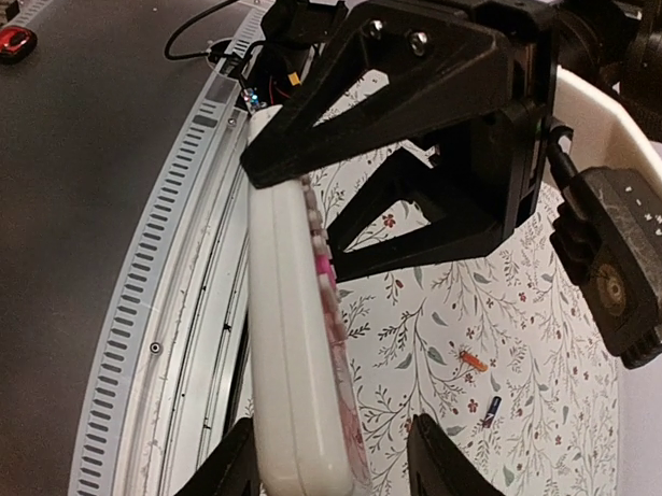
**Question:** I'm trying to tell which is farther from the camera, pixel (x=168, y=312) or pixel (x=243, y=199).
A: pixel (x=168, y=312) B: pixel (x=243, y=199)
**Answer:** B

**Question:** distance from camera to pixel (x=448, y=346)?
A: 376.3 cm B: 41.8 cm C: 87.0 cm D: 181.0 cm
**Answer:** B

**Question:** In this image, which is closer: pixel (x=76, y=401) or pixel (x=564, y=108)?
A: pixel (x=564, y=108) B: pixel (x=76, y=401)
**Answer:** A

**Question:** Please determine whether pixel (x=144, y=20) is closer to the camera than pixel (x=245, y=26).
A: Yes B: No
**Answer:** A

**Question:** How far from pixel (x=144, y=20) is pixel (x=243, y=199)?
A: 89.6 cm B: 34.8 cm C: 55.9 cm D: 143.8 cm
**Answer:** B

